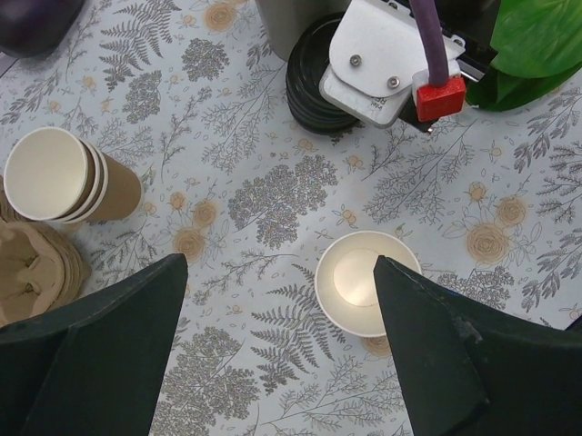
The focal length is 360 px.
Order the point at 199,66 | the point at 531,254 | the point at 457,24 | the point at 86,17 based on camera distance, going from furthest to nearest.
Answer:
1. the point at 86,17
2. the point at 199,66
3. the point at 531,254
4. the point at 457,24

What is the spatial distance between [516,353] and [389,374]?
34.4 cm

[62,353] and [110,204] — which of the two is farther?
[110,204]

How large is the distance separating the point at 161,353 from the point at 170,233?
319 mm

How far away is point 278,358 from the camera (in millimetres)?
390

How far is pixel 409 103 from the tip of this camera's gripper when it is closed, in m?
0.10

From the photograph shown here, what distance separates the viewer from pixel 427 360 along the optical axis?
9.8 centimetres

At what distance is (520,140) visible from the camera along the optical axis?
37.1 centimetres

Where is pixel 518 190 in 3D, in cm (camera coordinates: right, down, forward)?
(24.4, -3.2, 36.7)

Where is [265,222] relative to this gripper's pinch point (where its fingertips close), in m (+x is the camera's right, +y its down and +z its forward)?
(-0.020, -0.017, 0.259)

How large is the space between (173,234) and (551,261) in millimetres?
408

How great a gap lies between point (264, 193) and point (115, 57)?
274 mm

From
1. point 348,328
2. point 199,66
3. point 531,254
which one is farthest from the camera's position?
point 199,66

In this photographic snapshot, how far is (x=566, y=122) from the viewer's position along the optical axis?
366 millimetres

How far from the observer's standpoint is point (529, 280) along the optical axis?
356mm

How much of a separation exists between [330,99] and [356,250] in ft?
0.77

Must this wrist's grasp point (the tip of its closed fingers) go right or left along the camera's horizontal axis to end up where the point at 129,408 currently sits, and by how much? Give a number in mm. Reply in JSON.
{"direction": "left", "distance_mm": 41}

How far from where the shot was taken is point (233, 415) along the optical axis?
39.1cm

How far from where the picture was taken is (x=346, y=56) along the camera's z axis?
16.4cm

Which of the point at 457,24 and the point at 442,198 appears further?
the point at 442,198

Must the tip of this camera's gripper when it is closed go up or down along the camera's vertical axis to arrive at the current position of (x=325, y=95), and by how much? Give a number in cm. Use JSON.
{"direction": "up", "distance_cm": 8.1}

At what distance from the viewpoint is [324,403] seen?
377mm

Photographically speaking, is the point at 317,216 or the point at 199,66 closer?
the point at 317,216

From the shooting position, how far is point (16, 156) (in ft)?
1.09

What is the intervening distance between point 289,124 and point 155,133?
16.8 cm

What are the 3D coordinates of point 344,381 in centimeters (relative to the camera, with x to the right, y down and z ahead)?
(6.4, 17.0, 37.6)

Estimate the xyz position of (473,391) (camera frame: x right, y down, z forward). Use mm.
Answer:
(40, 36, 75)
